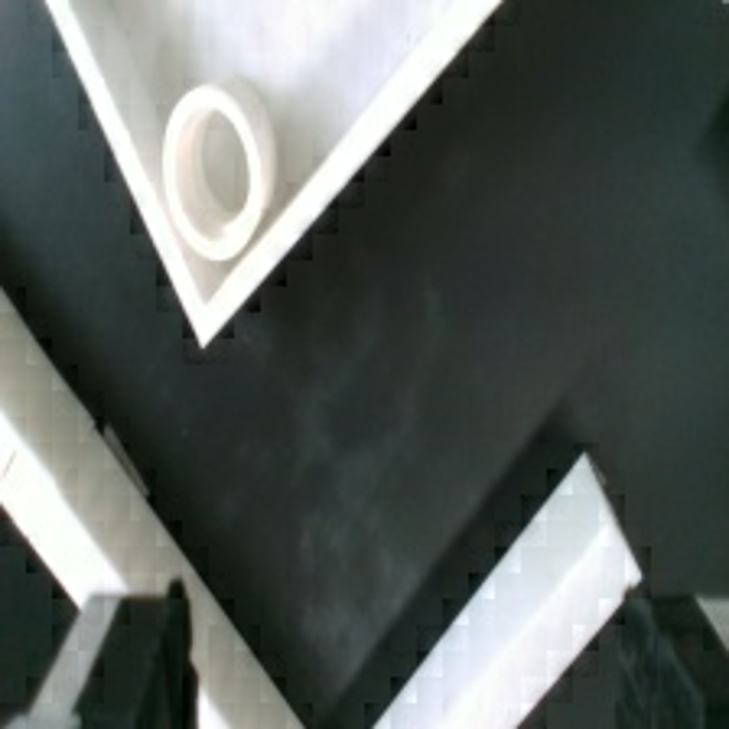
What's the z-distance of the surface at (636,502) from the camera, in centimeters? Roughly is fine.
Around 22 cm.
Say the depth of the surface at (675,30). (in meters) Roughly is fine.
The camera is 0.18 m from the surface at (675,30).
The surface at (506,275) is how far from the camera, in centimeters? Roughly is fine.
Depth: 20 cm.
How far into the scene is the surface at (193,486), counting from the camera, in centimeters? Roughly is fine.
It's roughly 23 cm from the lens.
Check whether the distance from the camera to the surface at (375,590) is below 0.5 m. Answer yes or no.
yes
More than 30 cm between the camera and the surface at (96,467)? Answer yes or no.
no
